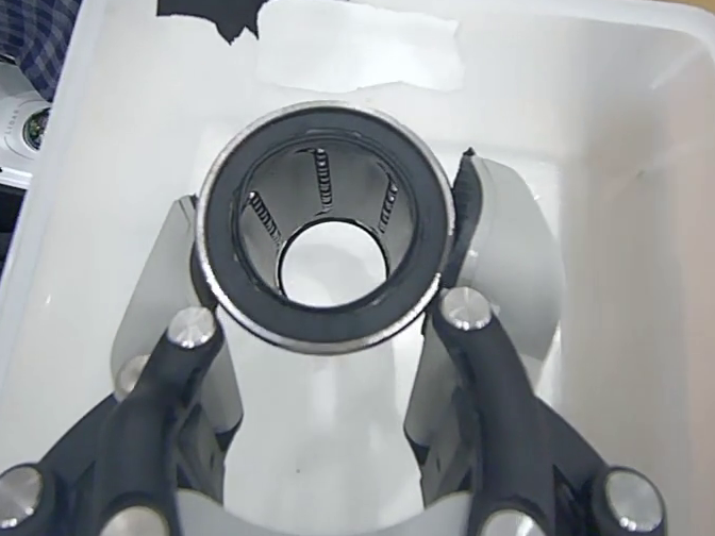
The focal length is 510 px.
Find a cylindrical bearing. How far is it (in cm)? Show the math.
Pixel: (258, 177)
Edges: (197, 201), (447, 255)
Apparent size = √((447 − 197)² + (255 − 201)²) = 256 px
Real size ≈ 5.2 cm
Distance from the camera = focal length × real size / apparent size = 510 × 5.2 / 256 = 10.4 cm
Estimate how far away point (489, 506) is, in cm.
6.1
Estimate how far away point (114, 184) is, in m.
0.189
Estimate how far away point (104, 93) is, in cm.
16.5
